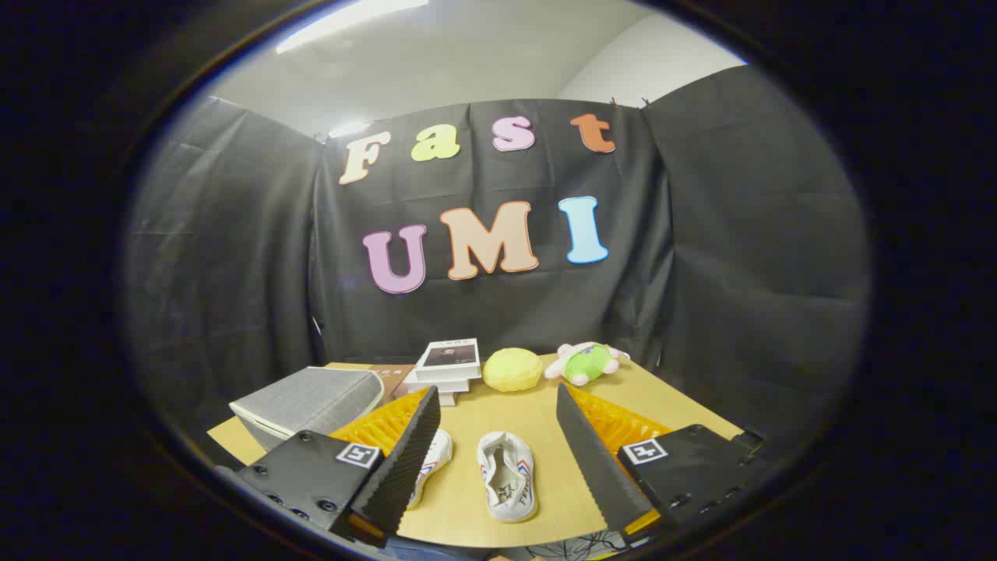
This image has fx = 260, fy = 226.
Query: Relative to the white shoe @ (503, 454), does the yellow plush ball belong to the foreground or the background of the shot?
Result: the background
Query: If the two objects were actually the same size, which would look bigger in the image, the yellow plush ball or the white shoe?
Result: the white shoe
